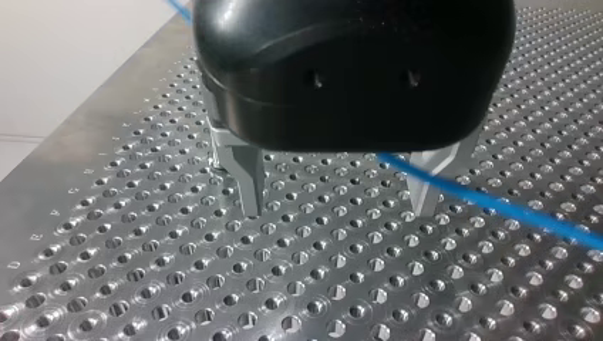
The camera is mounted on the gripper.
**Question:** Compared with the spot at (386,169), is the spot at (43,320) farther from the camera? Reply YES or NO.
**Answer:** NO

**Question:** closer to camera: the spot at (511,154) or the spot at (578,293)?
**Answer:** the spot at (578,293)

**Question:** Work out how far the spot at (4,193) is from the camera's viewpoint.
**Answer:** 262mm

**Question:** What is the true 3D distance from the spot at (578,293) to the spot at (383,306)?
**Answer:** 99mm

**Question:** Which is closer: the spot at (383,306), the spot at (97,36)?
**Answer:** the spot at (383,306)

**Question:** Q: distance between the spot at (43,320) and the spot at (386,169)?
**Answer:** 211mm

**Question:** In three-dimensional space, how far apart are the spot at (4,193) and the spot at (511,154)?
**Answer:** 335mm

